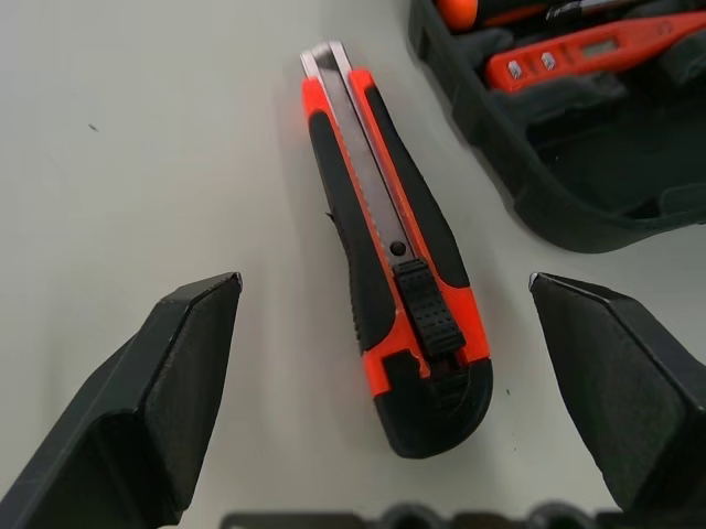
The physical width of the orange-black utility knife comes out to 3 cm.
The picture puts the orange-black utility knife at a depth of 13 cm.
